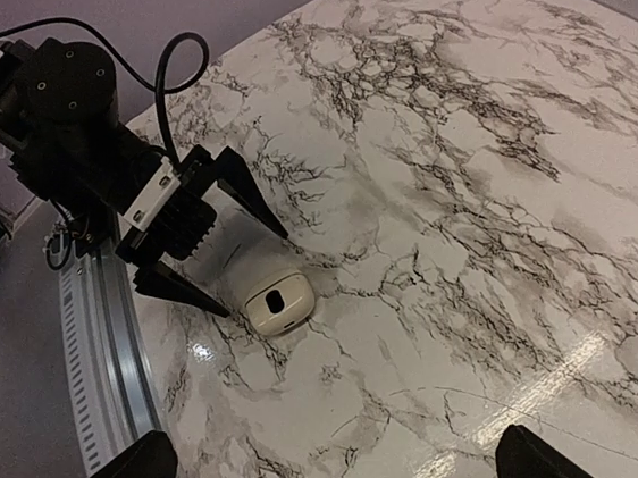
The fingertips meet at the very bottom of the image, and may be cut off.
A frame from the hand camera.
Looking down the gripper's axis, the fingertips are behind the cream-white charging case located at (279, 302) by seven inches.
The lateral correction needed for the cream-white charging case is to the left.
